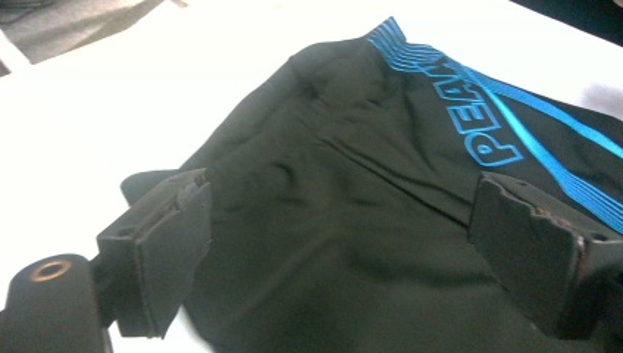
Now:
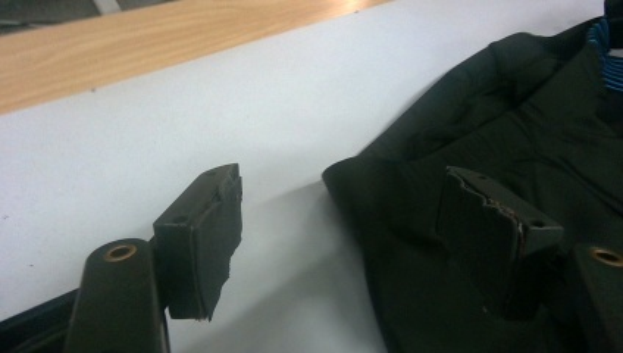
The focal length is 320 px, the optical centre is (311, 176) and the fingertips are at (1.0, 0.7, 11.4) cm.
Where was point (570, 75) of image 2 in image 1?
[355, 68]
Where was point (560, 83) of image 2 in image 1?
[346, 75]
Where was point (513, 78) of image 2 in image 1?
[309, 80]
